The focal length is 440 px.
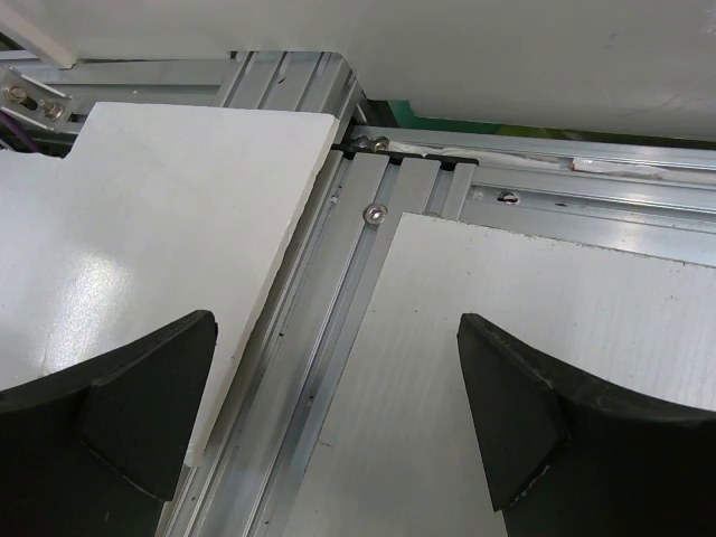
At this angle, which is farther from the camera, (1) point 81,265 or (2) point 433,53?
(1) point 81,265

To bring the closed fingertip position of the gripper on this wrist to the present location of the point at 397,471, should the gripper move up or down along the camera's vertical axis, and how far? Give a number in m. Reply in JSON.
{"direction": "down", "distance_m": 0.059}

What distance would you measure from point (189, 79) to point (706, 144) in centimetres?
31.2

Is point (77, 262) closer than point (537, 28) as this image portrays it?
No

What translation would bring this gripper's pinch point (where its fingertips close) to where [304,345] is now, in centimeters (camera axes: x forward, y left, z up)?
(7.0, 1.7, -1.9)

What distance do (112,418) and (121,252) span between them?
0.204 m

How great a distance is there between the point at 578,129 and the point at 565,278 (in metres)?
0.106

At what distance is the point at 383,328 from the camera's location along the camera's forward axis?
0.190 meters

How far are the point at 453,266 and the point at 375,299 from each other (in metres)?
0.037

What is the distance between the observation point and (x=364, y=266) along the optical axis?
22.5 cm

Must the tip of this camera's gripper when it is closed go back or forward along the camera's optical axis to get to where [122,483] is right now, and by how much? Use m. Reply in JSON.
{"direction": "back", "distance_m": 0.056}

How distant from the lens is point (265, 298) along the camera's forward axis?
219 mm

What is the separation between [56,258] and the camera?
29.0cm

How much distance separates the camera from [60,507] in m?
0.075

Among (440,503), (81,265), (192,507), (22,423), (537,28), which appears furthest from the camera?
(81,265)

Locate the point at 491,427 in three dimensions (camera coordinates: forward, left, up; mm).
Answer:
(113, -37, -40)

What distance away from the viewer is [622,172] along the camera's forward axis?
19.6 cm

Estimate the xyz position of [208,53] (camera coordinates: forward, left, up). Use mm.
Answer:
(303, 98, 153)

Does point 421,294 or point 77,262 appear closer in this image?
point 421,294

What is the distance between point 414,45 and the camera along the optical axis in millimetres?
223

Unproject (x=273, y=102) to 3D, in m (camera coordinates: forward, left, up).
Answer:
(0.267, 0.046, 0.104)

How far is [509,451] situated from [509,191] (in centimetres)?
14.5

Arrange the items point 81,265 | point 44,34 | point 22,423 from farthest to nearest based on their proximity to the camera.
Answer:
point 44,34 > point 81,265 > point 22,423

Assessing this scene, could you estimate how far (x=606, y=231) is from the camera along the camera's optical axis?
0.185 meters

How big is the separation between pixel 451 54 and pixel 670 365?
0.169 m

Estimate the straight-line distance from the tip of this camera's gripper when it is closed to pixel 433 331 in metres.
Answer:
0.052

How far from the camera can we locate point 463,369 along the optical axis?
0.470 feet
